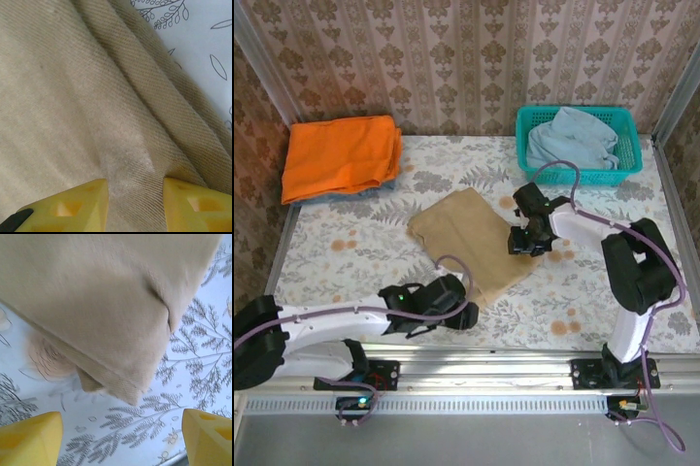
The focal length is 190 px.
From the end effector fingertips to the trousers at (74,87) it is 6.0 centimetres.
